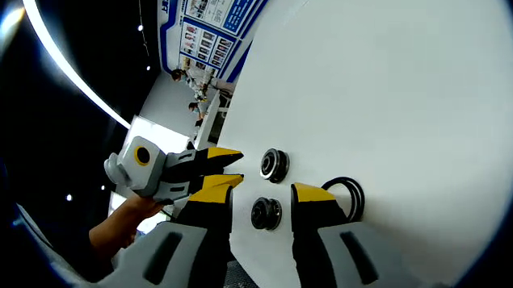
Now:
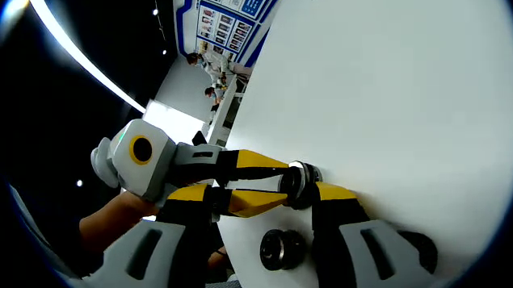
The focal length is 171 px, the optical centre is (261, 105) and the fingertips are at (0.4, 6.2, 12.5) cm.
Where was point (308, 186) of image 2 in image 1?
[279, 166]
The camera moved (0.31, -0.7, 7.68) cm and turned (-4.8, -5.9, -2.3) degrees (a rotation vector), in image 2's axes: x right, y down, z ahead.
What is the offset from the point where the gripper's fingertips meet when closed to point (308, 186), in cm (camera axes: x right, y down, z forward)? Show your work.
Match in image 1: (279, 166)
Lens distortion: too large to triangulate
Estimated depth ≈ 11.7 cm
Right of the camera ≈ 3.5 cm
Down from the camera ≈ 6.2 cm
From the fingertips = (right, down, depth) − fingertips = (3.5, 6.2, 11.7) − (0.4, 6.2, 12.5) = (3.1, 0.0, -0.8) cm
Would closing now pinch that exact spot? maybe
